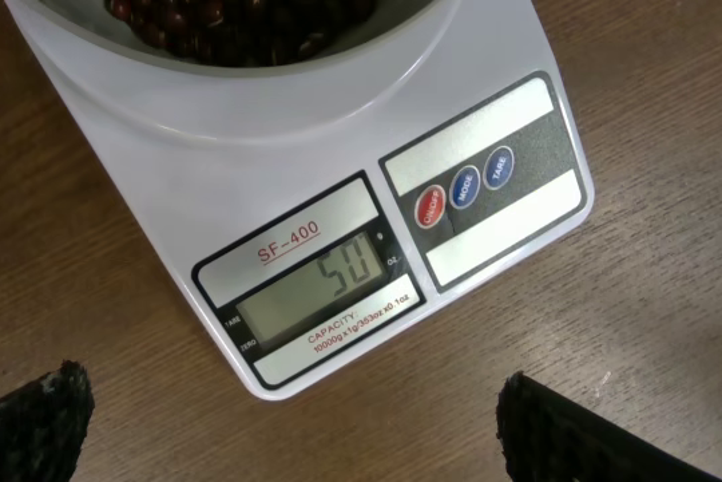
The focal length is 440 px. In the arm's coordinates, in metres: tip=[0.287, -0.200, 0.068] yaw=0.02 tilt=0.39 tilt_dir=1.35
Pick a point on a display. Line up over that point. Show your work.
Display: pixel (345, 269)
Spot straight below the gripper: (283, 324)
Offset right in the picture: about 0.022 m
Offset up in the picture: about 0.020 m
Picture right, in the arm's axes = (cos(yaw), sin(yaw)) = (cos(0.02), sin(0.02)) = (1.000, 0.020)
Picture up, in the arm's axes = (-sin(yaw), cos(yaw)) = (-0.020, 1.000)
Move = offset right * picture right + offset up * picture up = 0.022 * (1.000, 0.020) + 0.020 * (-0.020, 1.000) = (0.022, 0.020) m
Target = tip + move = (0.287, -0.200) + (0.022, 0.020) = (0.309, -0.180) m
Length of the move = sqrt(0.022^2 + 0.020^2) = 0.030 m
Lined up already (within 0.02 m)? 0.030 >= 0.02, so no
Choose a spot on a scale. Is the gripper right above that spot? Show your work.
Scale: pixel (345, 181)
Spot straight below the gripper: (283, 324)
Offset right in the picture: about 0.021 m
Offset up in the picture: about 0.051 m
Picture right, in the arm's axes = (cos(yaw), sin(yaw)) = (cos(0.02), sin(0.02)) = (1.000, 0.020)
Picture up, in the arm's axes = (-sin(yaw), cos(yaw)) = (-0.020, 1.000)
Move = offset right * picture right + offset up * picture up = 0.021 * (1.000, 0.020) + 0.051 * (-0.020, 1.000) = (0.020, 0.051) m
Target = tip + move = (0.287, -0.200) + (0.020, 0.051) = (0.307, -0.149) m
Length of the move = sqrt(0.020^2 + 0.051^2) = 0.055 m
Lined up (within 0.02 m)? 0.055 >= 0.02, so no
